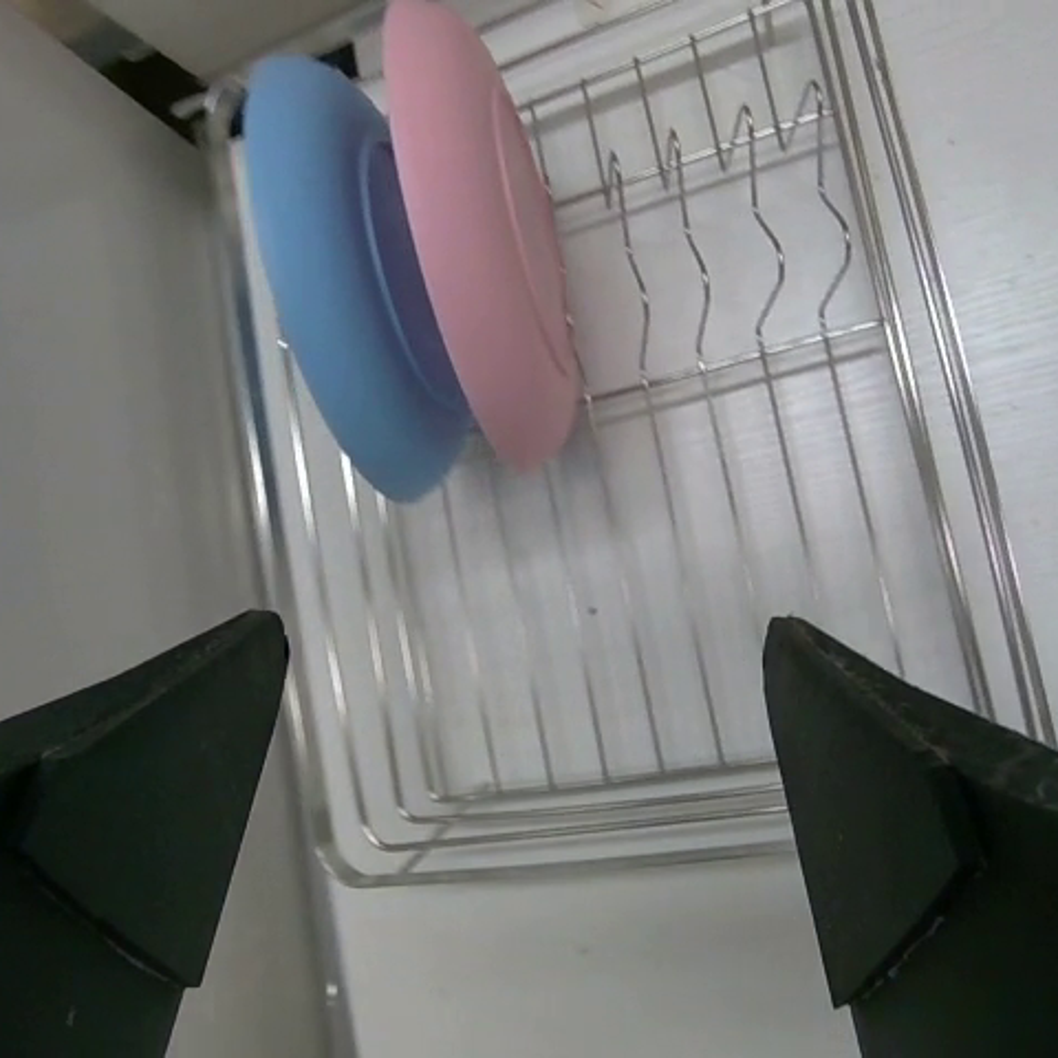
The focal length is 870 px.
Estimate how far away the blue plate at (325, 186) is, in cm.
34.3
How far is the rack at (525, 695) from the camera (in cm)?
48.3
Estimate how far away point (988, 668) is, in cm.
40.3
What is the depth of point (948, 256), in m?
0.415
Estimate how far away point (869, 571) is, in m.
0.423
